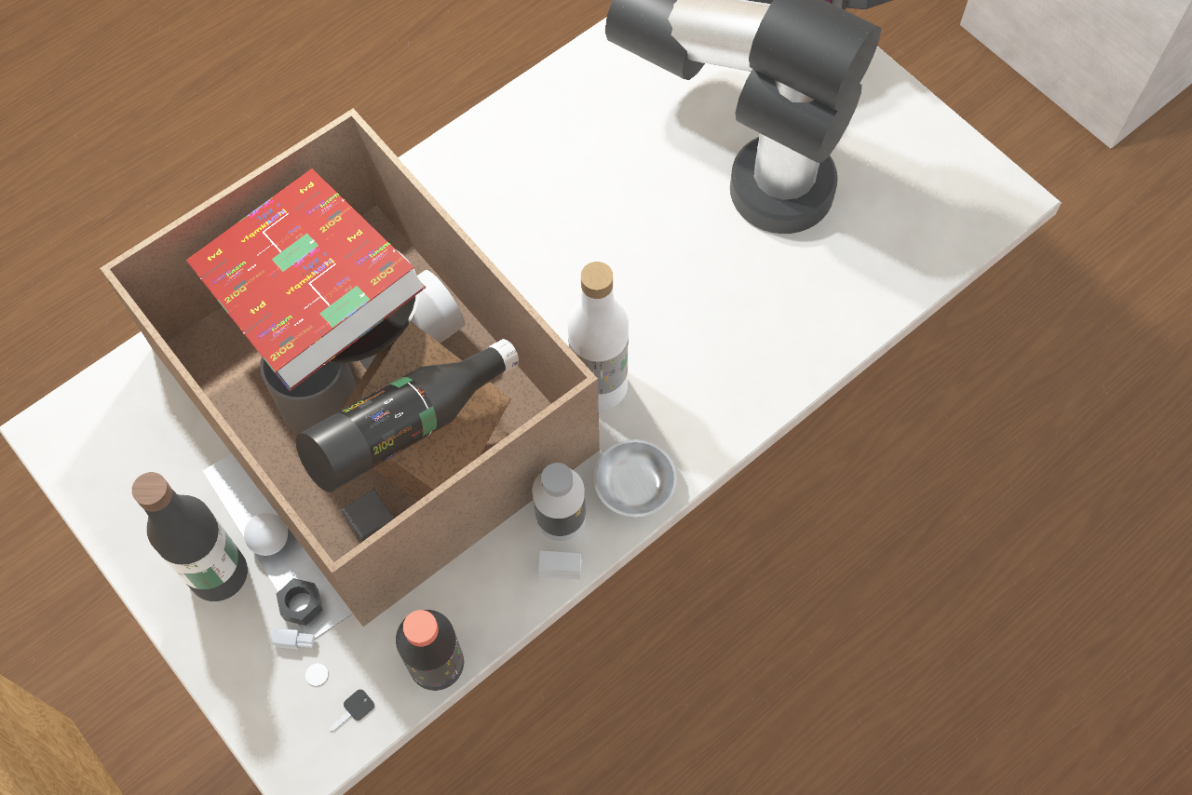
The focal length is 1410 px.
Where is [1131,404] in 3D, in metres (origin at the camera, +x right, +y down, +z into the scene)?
(0.891, 0.012, 2.350)

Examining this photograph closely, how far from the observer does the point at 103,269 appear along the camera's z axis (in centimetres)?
137.4

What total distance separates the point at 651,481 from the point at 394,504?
26.4 cm

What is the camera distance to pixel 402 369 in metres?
1.36

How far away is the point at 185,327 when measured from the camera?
5.018 feet

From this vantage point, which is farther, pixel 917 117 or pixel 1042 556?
pixel 1042 556

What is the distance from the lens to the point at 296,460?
1.47m

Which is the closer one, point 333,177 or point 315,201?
point 315,201

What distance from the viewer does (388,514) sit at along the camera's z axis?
1399 mm

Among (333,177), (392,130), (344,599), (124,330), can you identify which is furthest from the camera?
(392,130)

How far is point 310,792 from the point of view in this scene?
1325mm

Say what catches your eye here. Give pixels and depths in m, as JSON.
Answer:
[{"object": "cube", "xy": [367, 515], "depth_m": 1.399}, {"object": "bottle", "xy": [397, 416], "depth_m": 1.282}]

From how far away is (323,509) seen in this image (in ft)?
4.74

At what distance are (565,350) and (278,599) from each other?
0.38m

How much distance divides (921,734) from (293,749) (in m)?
1.11

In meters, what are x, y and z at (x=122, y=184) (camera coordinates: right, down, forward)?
(-0.859, -0.386, 2.561)

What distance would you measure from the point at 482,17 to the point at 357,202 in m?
1.26

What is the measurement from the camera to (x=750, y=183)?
156.7cm
